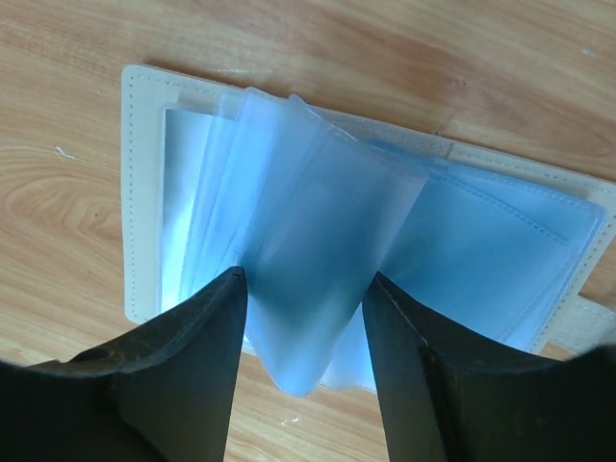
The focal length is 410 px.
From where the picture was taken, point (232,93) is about 5.0 in away.
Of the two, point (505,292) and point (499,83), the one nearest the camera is point (499,83).
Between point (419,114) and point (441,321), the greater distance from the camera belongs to point (419,114).
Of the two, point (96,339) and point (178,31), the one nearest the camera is point (178,31).
